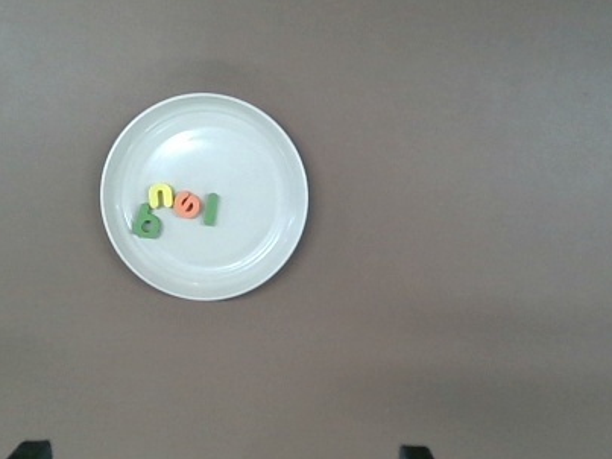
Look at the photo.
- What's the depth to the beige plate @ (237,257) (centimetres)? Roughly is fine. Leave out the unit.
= 59
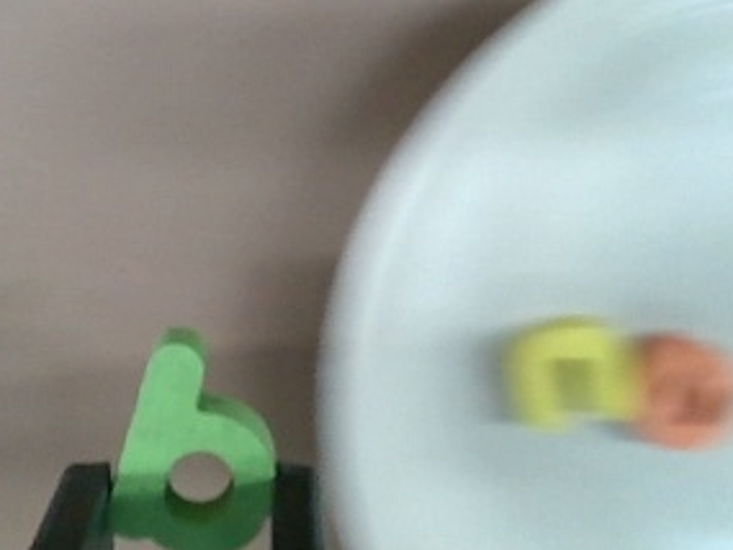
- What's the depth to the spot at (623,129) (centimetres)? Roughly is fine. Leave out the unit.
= 22
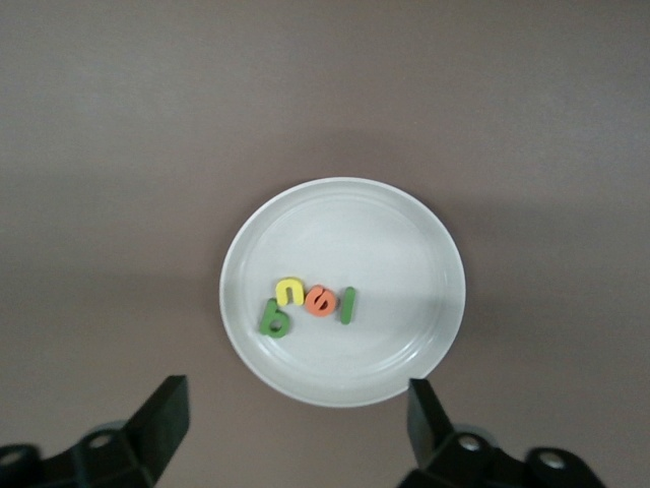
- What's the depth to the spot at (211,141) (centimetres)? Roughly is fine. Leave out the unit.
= 31
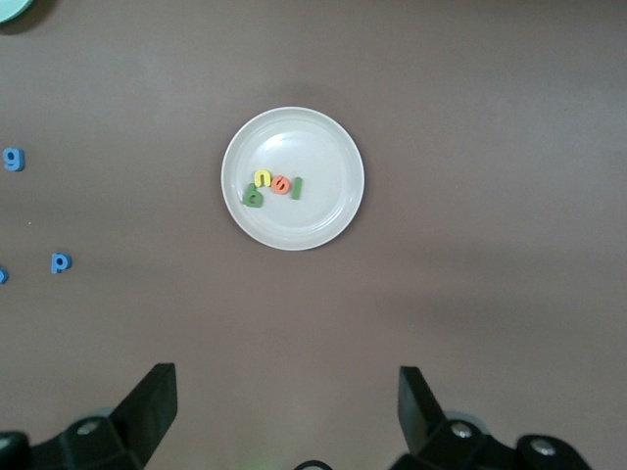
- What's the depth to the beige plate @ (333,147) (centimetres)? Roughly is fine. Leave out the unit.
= 53
